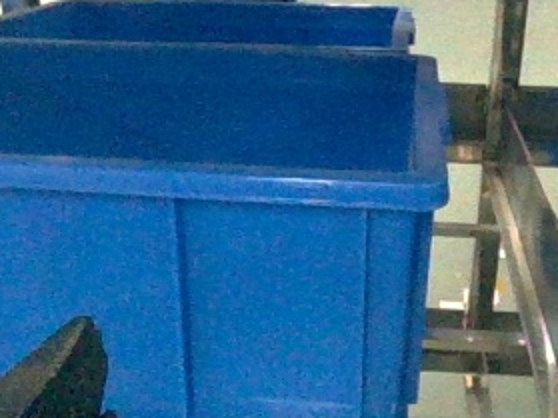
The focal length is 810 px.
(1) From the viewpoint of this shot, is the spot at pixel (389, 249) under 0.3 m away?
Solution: No.
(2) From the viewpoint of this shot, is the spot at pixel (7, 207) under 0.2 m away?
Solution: No.
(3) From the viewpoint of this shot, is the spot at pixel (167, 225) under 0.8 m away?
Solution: Yes.
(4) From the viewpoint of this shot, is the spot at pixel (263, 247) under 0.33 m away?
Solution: No.
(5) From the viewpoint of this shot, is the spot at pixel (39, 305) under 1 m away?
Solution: Yes.
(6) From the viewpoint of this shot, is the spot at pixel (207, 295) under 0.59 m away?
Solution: Yes.
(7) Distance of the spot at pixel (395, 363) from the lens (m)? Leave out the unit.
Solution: 0.450
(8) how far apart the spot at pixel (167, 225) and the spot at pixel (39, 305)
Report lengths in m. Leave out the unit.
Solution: 0.094
